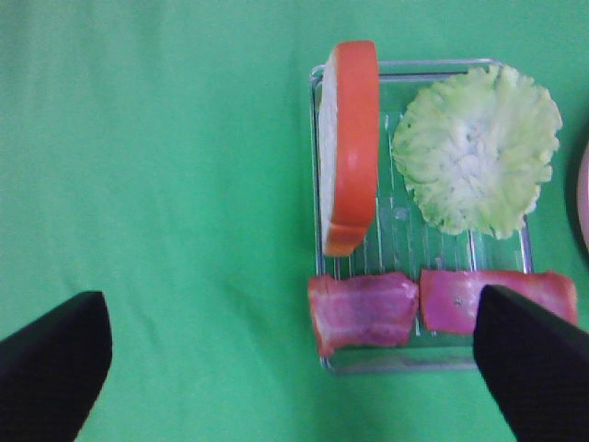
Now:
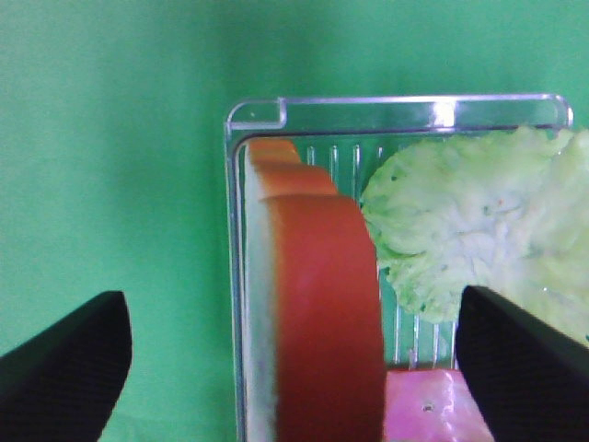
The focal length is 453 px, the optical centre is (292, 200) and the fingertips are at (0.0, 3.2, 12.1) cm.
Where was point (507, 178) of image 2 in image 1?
[474, 109]
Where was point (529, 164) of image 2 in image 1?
[483, 95]
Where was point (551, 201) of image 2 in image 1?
[501, 115]
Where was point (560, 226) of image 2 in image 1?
[509, 129]
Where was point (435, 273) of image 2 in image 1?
[447, 195]
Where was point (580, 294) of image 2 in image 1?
[529, 162]
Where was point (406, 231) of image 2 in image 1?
[422, 164]
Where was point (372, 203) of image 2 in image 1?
[398, 147]
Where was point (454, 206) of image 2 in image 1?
[449, 140]
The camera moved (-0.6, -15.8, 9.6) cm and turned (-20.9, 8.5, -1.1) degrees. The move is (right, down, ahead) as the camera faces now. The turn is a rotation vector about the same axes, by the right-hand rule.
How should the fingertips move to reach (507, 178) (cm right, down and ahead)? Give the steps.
Same point in image 1: (474, 109)
Lens distortion: small
With the camera's turn undone = (474, 109) rotated by (20.9, -8.5, 1.1) degrees = (424, -72)
Shift in y = -72 - 178 = -250 px
Pixels from centre = -72 - 200 = -272 px
Depth = (focal length * move down - pixels from centre * move ahead) / shift = (453 * (-15.8) - (-272) * 9.6) / (-250) = (-7157.4 - (-2611.2)) / (-250) = -4546.2 / (-250) = 18.2 cm
Right of the camera = (x - centre x) * depth / focal length = (507 - 292) * 18.2 / 453 = 8.6 cm
Down from the camera = (y - centre y) * depth / focal length = (178 - 200) * 18.2 / 453 = -0.9 cm
Offset = (right, down, depth) - fingertips = (8.6, -0.9, 18.2) - (0.0, 3.2, 12.1) = (8.6, -4.1, 6.1) cm
Between the fingers? no
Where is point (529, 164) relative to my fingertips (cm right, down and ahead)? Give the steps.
Same point in image 1: (483, 95)
Lens distortion: small
With the camera's turn undone = (483, 95) rotated by (20.9, -8.5, 1.1) degrees = (436, -89)
Shift in y = -89 - 164 = -253 px
Pixels from centre = -89 - 200 = -289 px
Depth = (focal length * move down - pixels from centre * move ahead) / shift = (453 * (-15.8) - (-289) * 9.6) / (-253) = (-7157.4 - (-2774.4)) / (-253) = -4383 / (-253) = 17.3 cm
Right of the camera = (x - centre x) * depth / focal length = (529 - 292) * 17.3 / 453 = 9.1 cm
Down from the camera = (y - centre y) * depth / focal length = (164 - 200) * 17.3 / 453 = -1.4 cm
Offset = (right, down, depth) - fingertips = (9.1, -1.4, 17.3) - (0.0, 3.2, 12.1) = (9.1, -4.6, 5.2) cm
Between the fingers? no
